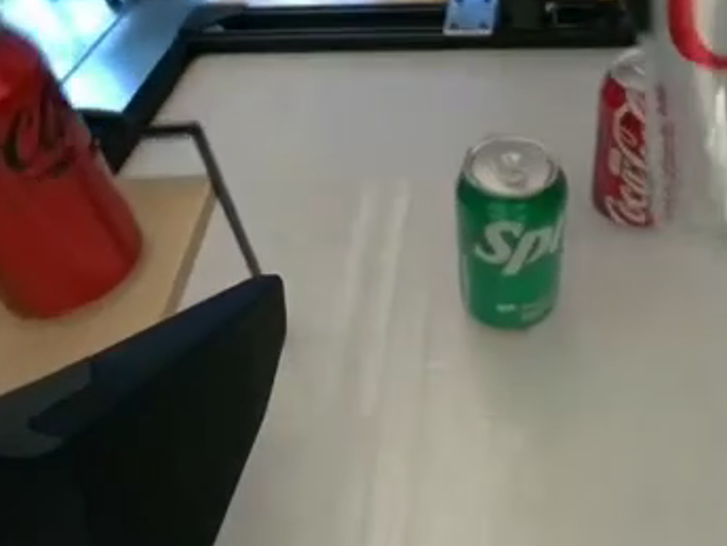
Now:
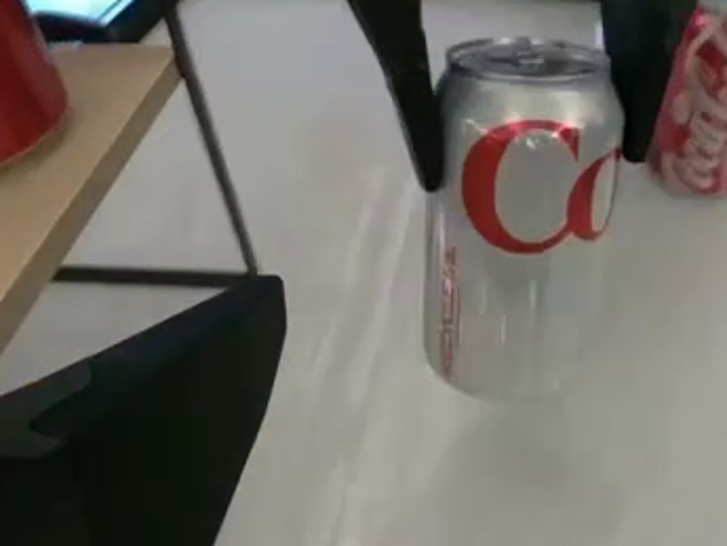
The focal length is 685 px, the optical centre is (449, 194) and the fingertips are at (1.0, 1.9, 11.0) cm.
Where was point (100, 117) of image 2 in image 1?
[166, 247]
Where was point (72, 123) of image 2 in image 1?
[146, 253]
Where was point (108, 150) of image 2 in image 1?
[178, 275]
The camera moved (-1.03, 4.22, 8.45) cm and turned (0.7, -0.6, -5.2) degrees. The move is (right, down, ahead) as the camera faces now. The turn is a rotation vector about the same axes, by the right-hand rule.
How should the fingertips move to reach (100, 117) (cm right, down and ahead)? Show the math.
In image 1: (166, 247)
Lens distortion: small
With the camera's turn undone = (166, 247) rotated by (-0.7, 0.6, 5.2) degrees = (170, 230)
Disparity in y = 230 - 117 = 113 px
Pixels from centre = 230 - 194 = 36 px
Depth = (focal length * move down - pixels from centre * move ahead) / disparity = (685 * 4.22 - 36 * 8.45) / 113 = (2890.7 - 304.2) / 113 = 2586.5 / 113 = 22.9 cm
Right of the camera = (x - centre x) * depth / focal length = (100 - 449) * 22.9 / 685 = -11.7 cm
Down from the camera = (y - centre y) * depth / focal length = (117 - 194) * 22.9 / 685 = -2.6 cm
Offset = (right, down, depth) - fingertips = (-11.7, -2.6, 22.9) - (1.0, 1.9, 11.0) = (-12.7, -4.5, 11.9) cm
Would closing now pinch that exact spot? no
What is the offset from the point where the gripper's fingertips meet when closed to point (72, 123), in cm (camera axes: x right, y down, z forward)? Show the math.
In image 1: (146, 253)
Lens distortion: small
With the camera's turn undone = (146, 253) rotated by (-0.7, 0.6, 5.2) degrees = (150, 234)
Disparity in y = 234 - 123 = 111 px
Pixels from centre = 234 - 194 = 40 px
Depth = (focal length * move down - pixels from centre * move ahead) / disparity = (685 * 4.22 - 40 * 8.45) / 111 = (2890.7 - 338) / 111 = 2552.7 / 111 = 23.0 cm
Right of the camera = (x - centre x) * depth / focal length = (72 - 449) * 23.0 / 685 = -12.7 cm
Down from the camera = (y - centre y) * depth / focal length = (123 - 194) * 23.0 / 685 = -2.4 cm
Offset = (right, down, depth) - fingertips = (-12.7, -2.4, 23.0) - (1.0, 1.9, 11.0) = (-13.7, -4.3, 12.0) cm
Would closing now pinch that exact spot? no
